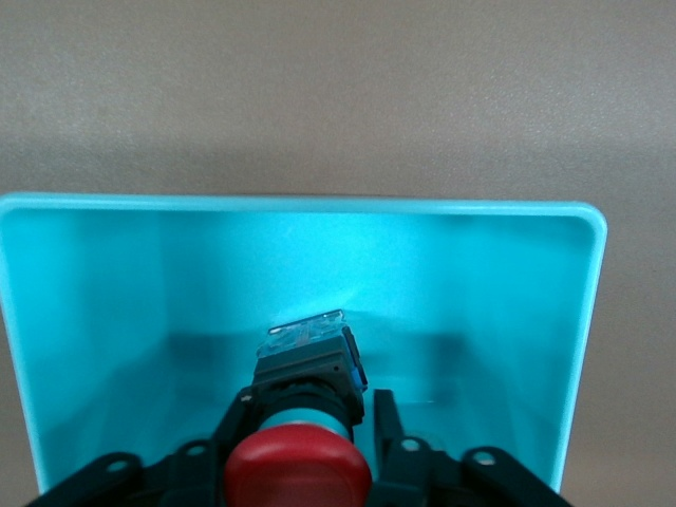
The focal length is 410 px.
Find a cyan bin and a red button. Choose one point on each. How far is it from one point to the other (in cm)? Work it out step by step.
Cyan bin: pixel (539, 317), depth ~ 12.6 cm
Red button: pixel (297, 469), depth ~ 10.6 cm
Gap in the image plane ~ 8.1 cm
Depth gap = 12.6 - 10.6 = 2.0 cm
Total distance = sqrt(gap in the image plane**2 + depth gap**2) = sqrt(8.1**2 + 2.0**2) = 8.3 cm
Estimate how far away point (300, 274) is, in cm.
17.7
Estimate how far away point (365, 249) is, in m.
0.175
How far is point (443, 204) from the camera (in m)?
0.134
